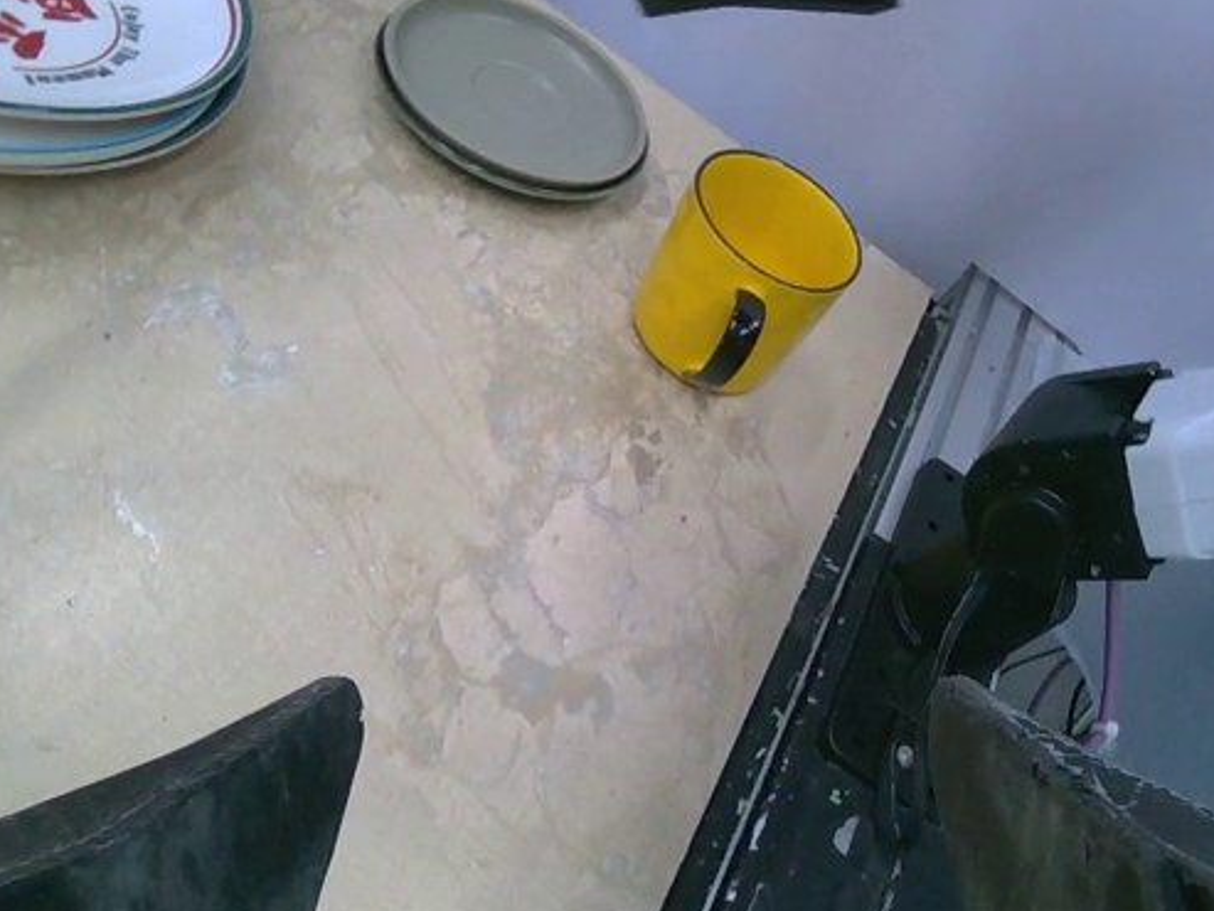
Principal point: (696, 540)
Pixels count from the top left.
so where's the yellow cup relative to the camera? x, y, z please, in m, axes x right, y down, z forward.
(0.003, -0.113, 0.438)
